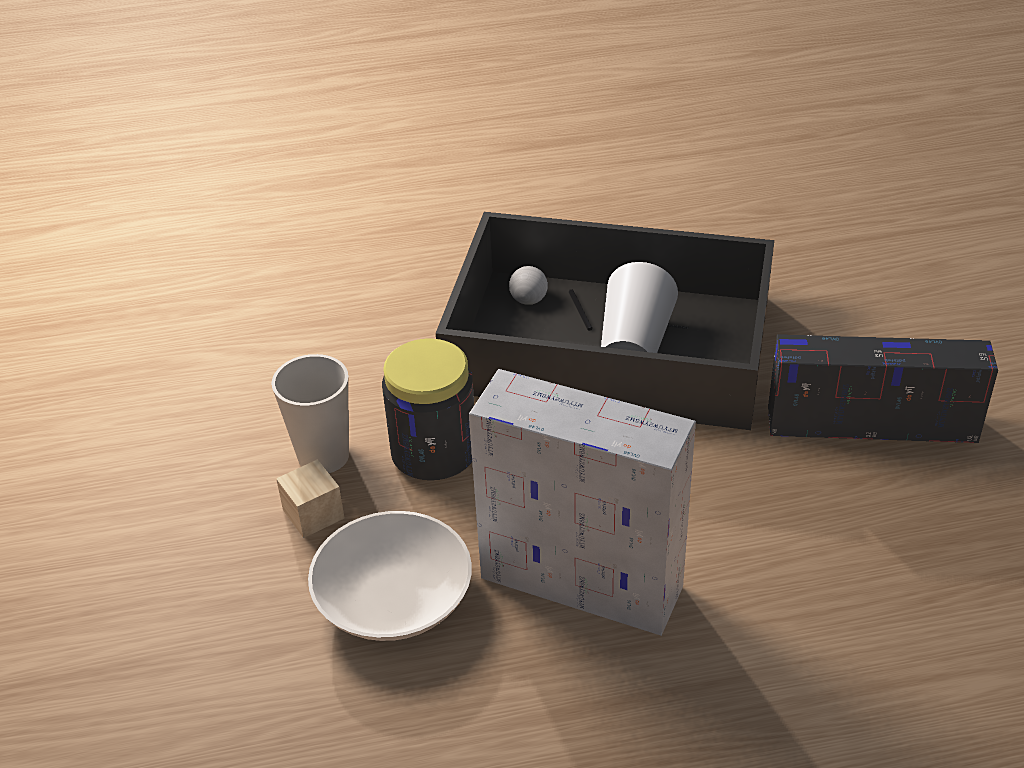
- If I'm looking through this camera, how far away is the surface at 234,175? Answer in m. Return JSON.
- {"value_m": 1.64}
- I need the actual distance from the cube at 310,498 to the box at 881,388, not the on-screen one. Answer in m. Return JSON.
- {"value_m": 0.51}
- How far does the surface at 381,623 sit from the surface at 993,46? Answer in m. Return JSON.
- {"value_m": 1.19}
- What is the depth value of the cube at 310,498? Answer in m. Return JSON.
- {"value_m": 1.19}
